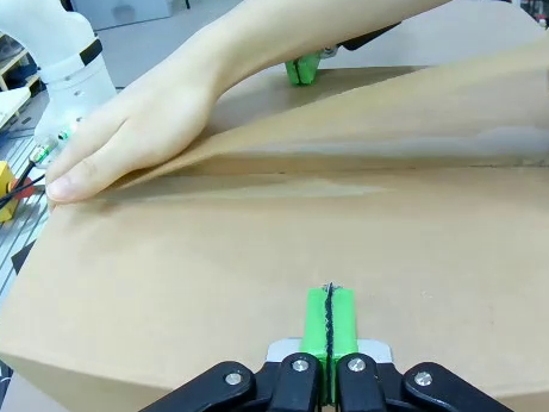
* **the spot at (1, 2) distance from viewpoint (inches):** 17.7
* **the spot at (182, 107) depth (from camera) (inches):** 9.4
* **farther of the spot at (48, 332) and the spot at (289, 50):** spot at (289, 50)
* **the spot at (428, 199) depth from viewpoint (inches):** 7.5
